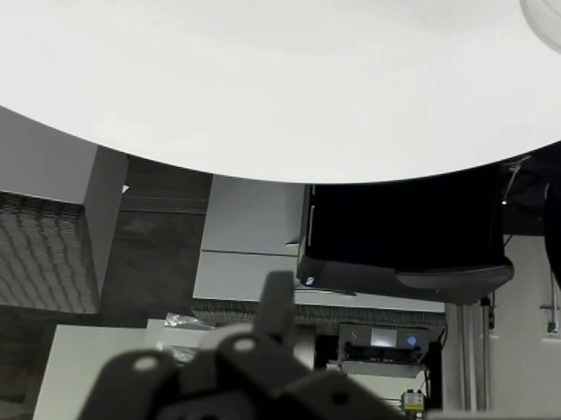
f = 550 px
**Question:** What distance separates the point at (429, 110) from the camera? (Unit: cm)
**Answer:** about 41.4 centimeters

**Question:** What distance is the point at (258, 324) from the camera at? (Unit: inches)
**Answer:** about 5.0 inches

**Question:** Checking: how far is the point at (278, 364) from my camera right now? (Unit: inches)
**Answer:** about 4.2 inches

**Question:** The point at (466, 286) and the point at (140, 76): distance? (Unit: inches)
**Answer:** about 39.3 inches

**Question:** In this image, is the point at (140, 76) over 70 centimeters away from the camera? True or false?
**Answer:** false

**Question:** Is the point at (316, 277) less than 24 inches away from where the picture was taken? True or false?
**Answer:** false

